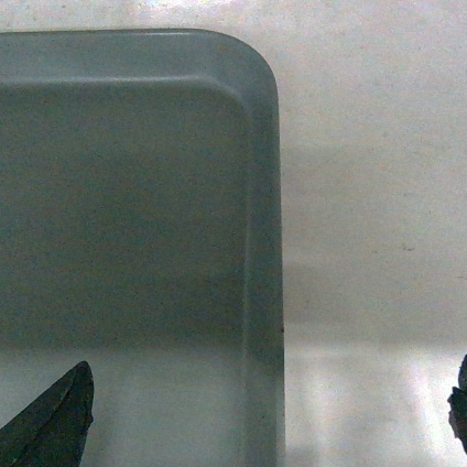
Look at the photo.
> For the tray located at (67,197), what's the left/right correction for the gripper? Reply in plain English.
The horizontal offset in the image from the tool tip to the tray located at (67,197) is 0.066 meters left.
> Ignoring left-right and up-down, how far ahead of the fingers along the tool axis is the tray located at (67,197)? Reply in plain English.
The along-axis distance from the fingertips to the tray located at (67,197) works out to 0.066 meters.
